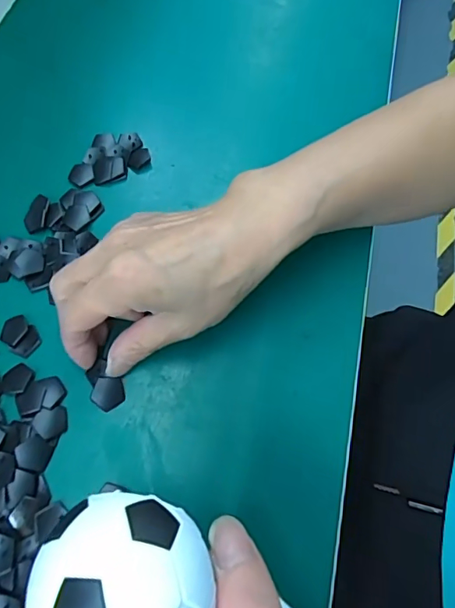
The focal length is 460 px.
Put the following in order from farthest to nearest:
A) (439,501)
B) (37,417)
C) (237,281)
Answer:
(439,501)
(37,417)
(237,281)

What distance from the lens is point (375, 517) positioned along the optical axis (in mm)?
329

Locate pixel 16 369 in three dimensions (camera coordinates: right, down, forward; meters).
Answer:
(-0.127, 0.038, 0.274)

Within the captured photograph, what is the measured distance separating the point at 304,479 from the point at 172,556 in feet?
0.415

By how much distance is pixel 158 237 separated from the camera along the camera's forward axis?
0.234 m

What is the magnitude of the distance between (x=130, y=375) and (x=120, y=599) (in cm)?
14.0

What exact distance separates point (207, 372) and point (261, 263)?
0.081 m

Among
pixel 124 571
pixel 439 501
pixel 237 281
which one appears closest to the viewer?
pixel 124 571

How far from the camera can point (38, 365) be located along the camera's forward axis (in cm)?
27.5

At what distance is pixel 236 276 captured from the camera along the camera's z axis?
23.5cm

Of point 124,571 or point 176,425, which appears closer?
point 124,571

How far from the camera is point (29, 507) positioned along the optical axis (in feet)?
0.808

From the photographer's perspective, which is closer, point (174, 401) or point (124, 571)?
point (124, 571)

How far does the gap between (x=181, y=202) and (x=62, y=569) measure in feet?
0.744

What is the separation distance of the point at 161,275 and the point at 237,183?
0.072m

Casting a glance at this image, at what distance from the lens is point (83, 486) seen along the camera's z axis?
0.256 meters

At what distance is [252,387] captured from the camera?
0.942 feet

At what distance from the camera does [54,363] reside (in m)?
0.276

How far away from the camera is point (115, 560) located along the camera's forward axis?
153 millimetres

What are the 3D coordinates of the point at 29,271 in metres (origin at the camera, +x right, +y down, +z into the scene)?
(-0.129, -0.021, 0.286)

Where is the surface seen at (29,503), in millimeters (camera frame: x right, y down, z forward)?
(-104, 102, 247)

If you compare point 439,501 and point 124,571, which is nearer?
point 124,571

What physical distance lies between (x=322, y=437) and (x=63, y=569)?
0.167m
